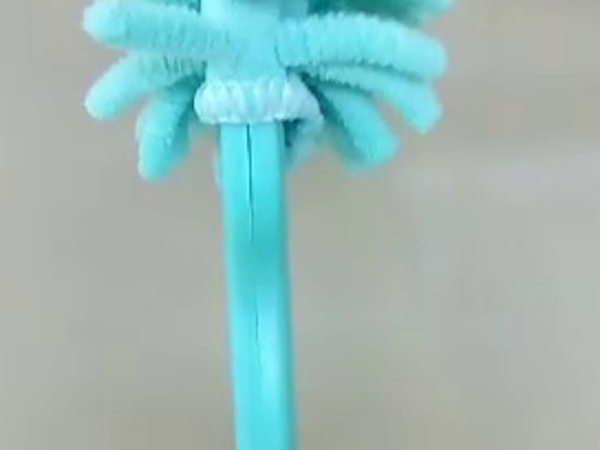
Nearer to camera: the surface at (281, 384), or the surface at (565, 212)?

the surface at (281, 384)

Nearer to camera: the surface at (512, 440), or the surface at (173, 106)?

the surface at (173, 106)

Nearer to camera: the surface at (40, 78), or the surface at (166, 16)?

the surface at (166, 16)

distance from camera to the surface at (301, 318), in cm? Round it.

36 cm

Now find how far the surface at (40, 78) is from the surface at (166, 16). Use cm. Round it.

28 cm

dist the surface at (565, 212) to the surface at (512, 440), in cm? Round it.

11 cm

